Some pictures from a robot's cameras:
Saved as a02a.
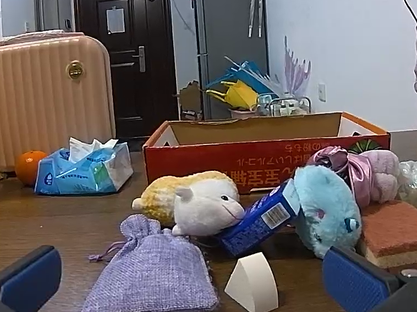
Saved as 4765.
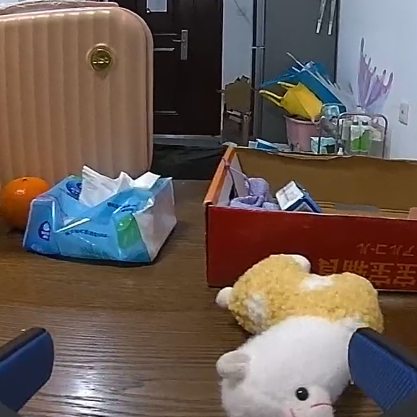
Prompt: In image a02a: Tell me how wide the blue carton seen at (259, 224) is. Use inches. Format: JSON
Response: {"estimate_in": 1.2}

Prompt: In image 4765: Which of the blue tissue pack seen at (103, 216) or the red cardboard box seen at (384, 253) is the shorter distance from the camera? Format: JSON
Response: {"estimate": "red cardboard box"}

